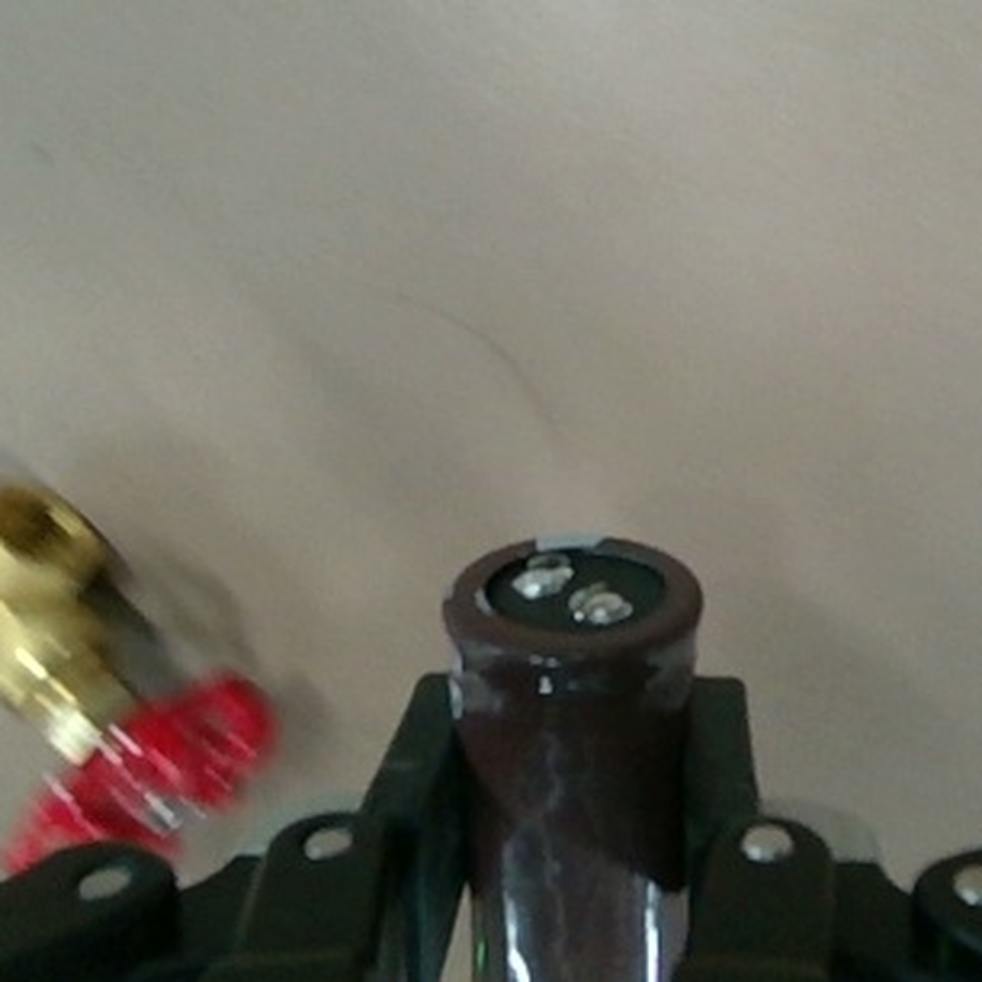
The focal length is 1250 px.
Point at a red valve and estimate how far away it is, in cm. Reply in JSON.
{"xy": [171, 765], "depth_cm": 21.7}
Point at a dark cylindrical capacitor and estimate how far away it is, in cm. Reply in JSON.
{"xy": [569, 630], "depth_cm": 13.6}
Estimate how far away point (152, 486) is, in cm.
25.1
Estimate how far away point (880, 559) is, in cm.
23.7
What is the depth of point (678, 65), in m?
0.230
